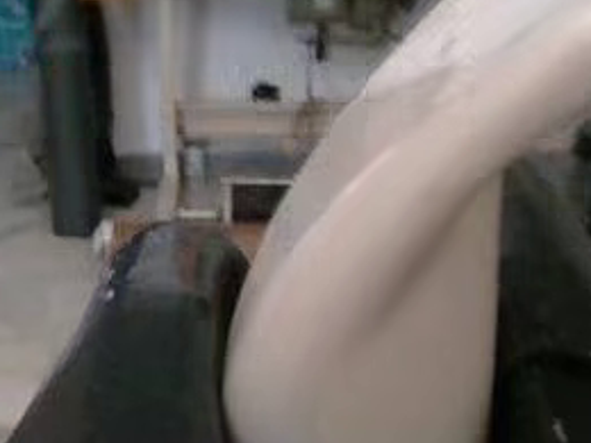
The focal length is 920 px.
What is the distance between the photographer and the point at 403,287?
6.1cm

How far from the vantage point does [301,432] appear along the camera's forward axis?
0.208ft

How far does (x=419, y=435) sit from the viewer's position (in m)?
0.07

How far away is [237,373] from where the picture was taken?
2.55 inches

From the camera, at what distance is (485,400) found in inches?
2.65
